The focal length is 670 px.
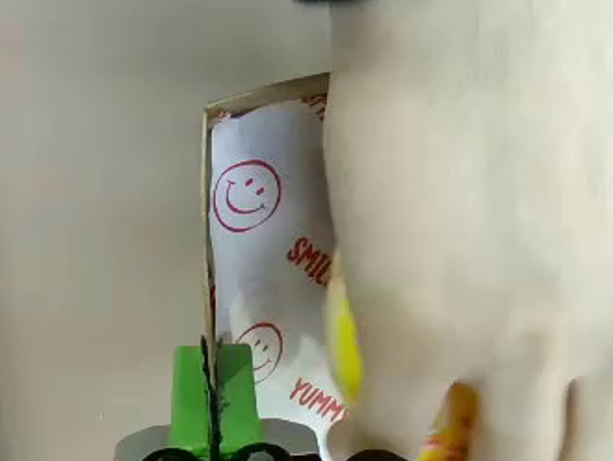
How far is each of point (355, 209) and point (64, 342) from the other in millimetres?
274

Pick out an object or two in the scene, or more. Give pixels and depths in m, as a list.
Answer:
- smiley-print liner [249, 196]: 0.158 m

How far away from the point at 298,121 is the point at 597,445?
11.4cm

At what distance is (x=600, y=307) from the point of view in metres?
0.140

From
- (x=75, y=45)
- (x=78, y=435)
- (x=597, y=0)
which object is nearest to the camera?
(x=597, y=0)

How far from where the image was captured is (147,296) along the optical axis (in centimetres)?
35.7

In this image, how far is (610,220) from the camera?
132 mm

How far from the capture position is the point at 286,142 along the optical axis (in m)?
0.156

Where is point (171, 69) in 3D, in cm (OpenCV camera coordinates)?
(-7.0, -8.4, 34.1)

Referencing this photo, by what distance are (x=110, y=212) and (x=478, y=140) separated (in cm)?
26.2

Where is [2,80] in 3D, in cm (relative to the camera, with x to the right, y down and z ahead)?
(-16.1, -7.9, 32.7)

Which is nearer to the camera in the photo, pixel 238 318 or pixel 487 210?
pixel 487 210

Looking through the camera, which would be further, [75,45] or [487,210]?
[75,45]

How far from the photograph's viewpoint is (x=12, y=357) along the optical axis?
35.1cm

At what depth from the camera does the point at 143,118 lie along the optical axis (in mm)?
342

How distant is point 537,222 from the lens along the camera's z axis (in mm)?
129

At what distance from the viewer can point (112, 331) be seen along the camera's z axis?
1.172ft

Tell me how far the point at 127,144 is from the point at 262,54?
86 mm
